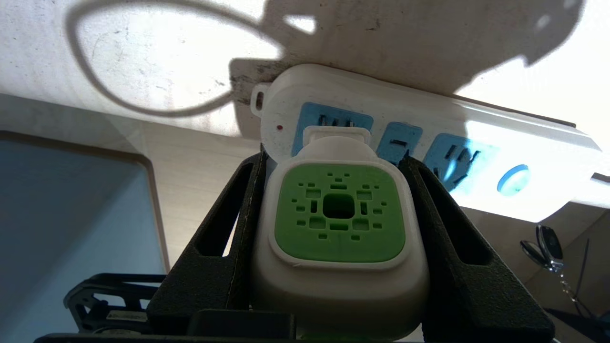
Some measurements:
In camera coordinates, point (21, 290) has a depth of 763 millimeters.
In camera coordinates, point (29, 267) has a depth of 805 millimeters.
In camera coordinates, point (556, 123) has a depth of 169 millimeters.
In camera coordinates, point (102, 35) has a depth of 170 millimeters.
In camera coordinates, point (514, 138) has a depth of 152 millimeters.
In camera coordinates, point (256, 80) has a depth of 177 millimeters.
